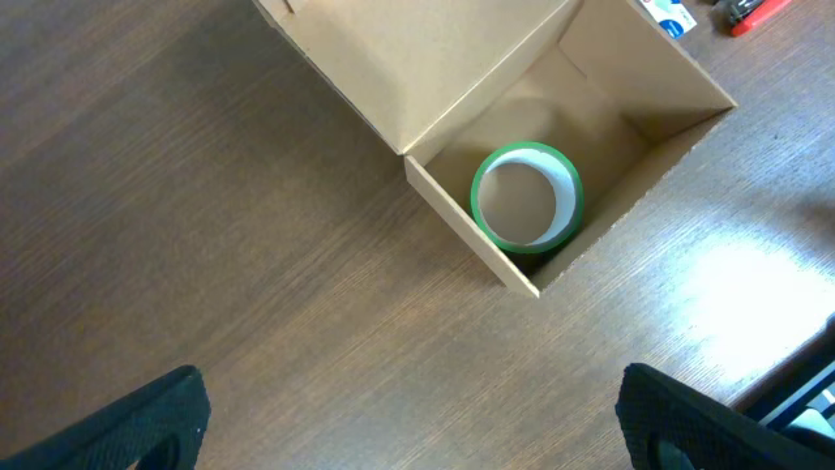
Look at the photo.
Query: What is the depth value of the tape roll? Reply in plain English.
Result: Approximately 38.7 cm.
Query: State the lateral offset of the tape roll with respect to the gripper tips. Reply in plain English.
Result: Approximately 9.8 cm right.
